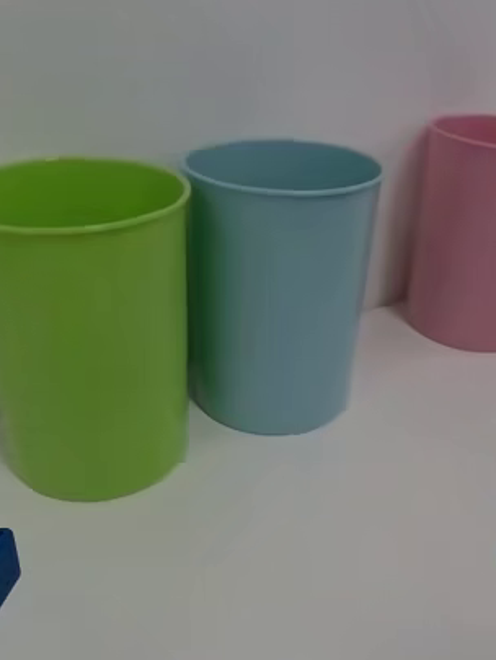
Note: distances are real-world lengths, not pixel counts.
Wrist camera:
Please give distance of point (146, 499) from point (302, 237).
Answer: Best guess: 23.4 centimetres.
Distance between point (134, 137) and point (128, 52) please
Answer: Just about 6.5 centimetres.
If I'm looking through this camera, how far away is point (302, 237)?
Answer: 47.4 centimetres or so.
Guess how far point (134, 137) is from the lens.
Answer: It's 55.1 centimetres away.
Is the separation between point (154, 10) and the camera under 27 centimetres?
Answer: nope
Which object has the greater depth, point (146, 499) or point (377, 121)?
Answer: Point (377, 121) is further away.
